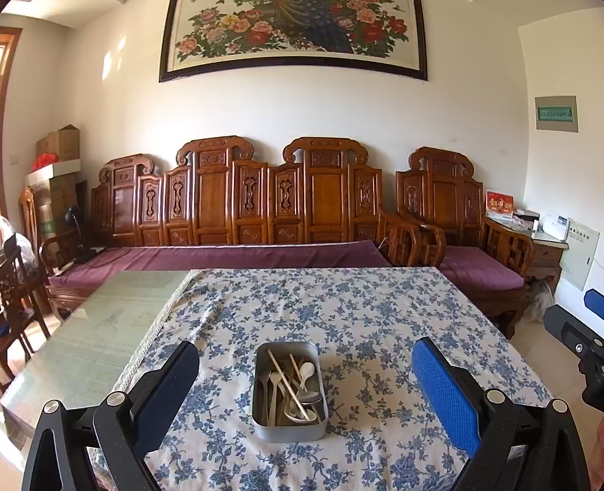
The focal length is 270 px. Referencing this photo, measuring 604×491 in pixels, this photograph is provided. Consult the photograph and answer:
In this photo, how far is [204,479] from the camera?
0.868 feet

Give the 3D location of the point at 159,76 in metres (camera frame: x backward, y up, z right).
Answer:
(-1.384, 1.203, -0.989)

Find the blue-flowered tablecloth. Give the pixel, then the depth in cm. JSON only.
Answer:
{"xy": [350, 319], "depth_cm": 68.9}

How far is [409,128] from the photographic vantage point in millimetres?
1547

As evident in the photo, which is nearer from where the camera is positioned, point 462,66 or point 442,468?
point 442,468

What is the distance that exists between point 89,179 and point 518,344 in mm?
3249

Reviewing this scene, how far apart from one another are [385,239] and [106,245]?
1.949 m

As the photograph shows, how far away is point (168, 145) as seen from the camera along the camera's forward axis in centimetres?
155.5

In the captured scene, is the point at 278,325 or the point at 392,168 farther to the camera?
the point at 392,168

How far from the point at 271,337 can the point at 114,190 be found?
173.8 cm

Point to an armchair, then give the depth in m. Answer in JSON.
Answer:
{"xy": [458, 224], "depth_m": 1.606}

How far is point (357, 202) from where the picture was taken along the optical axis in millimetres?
1603

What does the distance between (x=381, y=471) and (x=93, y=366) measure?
2.178 ft

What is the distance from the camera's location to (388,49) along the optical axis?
135.2 centimetres

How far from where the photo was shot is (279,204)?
1.602m

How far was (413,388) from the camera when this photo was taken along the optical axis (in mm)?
449

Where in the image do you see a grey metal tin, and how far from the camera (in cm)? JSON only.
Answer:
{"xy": [289, 427], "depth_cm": 32.9}

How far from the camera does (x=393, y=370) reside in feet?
1.646

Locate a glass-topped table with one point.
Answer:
[103, 328]

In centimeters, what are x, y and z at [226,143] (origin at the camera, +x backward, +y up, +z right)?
(-154.0, 64.3, -47.2)

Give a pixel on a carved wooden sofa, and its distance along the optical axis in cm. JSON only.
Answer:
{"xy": [242, 215], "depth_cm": 160.4}

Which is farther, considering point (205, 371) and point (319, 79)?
point (319, 79)
